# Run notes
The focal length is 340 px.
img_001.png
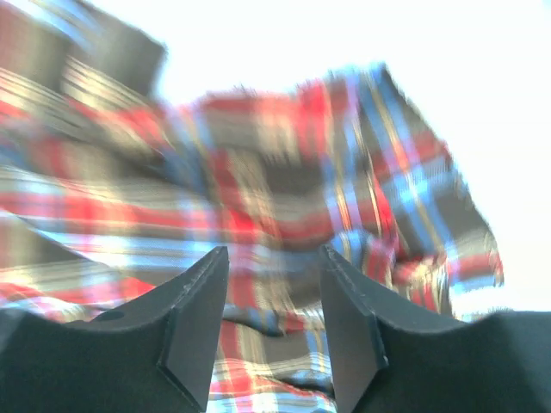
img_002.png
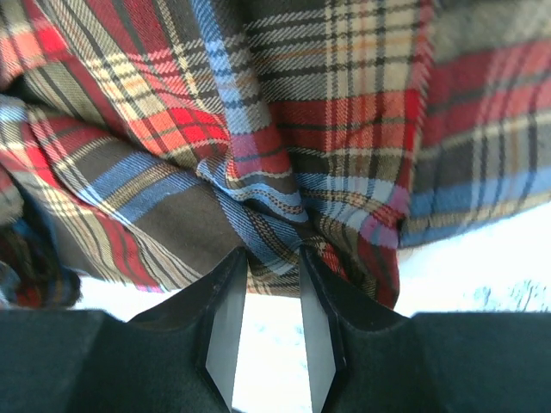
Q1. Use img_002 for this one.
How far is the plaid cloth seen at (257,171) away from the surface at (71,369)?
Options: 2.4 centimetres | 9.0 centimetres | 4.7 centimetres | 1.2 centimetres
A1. 9.0 centimetres

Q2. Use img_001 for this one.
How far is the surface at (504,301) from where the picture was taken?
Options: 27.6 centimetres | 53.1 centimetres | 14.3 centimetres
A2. 27.6 centimetres

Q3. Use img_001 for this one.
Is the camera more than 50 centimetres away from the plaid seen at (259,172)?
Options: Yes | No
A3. No

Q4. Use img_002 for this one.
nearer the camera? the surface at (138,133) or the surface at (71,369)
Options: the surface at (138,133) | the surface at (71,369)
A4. the surface at (71,369)

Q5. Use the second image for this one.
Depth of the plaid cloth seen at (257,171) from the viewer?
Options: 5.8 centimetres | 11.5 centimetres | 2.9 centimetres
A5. 11.5 centimetres

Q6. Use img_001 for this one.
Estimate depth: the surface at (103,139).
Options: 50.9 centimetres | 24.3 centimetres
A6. 24.3 centimetres

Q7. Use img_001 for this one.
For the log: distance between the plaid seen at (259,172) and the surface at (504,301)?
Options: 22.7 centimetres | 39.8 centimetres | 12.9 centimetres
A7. 22.7 centimetres

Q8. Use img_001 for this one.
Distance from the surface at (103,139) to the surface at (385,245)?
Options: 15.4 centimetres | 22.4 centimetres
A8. 22.4 centimetres

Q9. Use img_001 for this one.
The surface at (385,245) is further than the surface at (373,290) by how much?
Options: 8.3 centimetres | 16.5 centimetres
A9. 16.5 centimetres

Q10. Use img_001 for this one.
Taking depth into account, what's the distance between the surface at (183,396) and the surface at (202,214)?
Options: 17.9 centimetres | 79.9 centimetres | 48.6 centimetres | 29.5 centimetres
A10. 17.9 centimetres

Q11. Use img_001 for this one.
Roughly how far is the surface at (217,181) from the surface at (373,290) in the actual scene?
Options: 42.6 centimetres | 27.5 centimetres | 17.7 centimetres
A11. 17.7 centimetres

